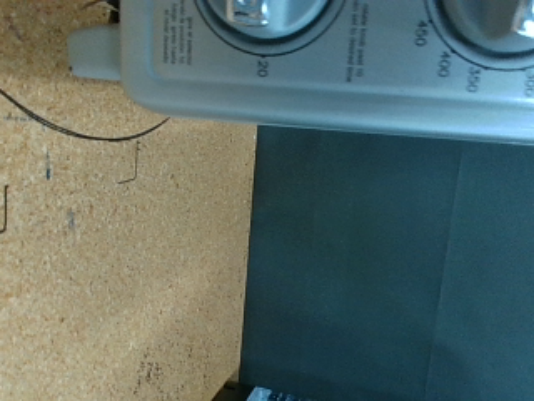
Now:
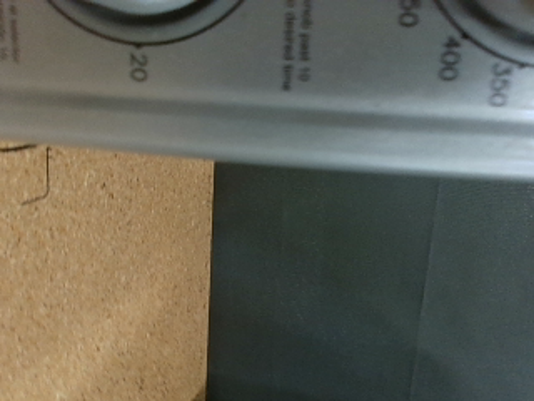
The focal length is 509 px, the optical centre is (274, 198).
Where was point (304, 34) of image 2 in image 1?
[360, 49]
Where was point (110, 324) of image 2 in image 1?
[171, 294]
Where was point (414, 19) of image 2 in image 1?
[424, 41]
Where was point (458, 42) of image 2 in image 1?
[449, 55]
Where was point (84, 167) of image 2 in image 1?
[160, 160]
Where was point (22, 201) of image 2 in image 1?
[119, 180]
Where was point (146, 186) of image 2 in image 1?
[201, 181]
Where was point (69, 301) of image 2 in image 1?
[144, 267]
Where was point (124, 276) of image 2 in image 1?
[182, 255]
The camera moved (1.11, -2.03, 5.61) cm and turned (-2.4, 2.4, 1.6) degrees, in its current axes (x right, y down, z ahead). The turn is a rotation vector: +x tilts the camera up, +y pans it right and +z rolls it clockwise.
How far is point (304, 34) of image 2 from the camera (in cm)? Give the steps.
Same point in image 1: (360, 49)
Lens distortion: small
With the camera's turn undone = (360, 49) rotated by (2.4, -2.4, -1.6) degrees = (335, 24)
Parallax in x = 335 - 304 = 31 px
Pixels from centre = 335 - 274 = 61 px
Depth = (focal length * move right - pixels from centre * move ahead) / parallax = (509 * 1.11 - 61 * 5.61) / 31 = (564.99 - 342.21) / 31 = 222.78 / 31 = 7.2 cm
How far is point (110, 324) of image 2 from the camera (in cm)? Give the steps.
Same point in image 1: (171, 294)
Lens distortion: small
With the camera's turn undone = (171, 294) rotated by (2.4, -2.4, -1.6) degrees = (152, 276)
Parallax in y = 276 - 324 = -48 px
Pixels from centre = 276 - 198 = 78 px
Depth = (focal length * move down - pixels from centre * move ahead) / parallax = (509 * (-2.03) - 78 * 5.61) / (-48) = (-1033.27 - 437.58) / (-48) = -1470.85 / (-48) = 30.6 cm
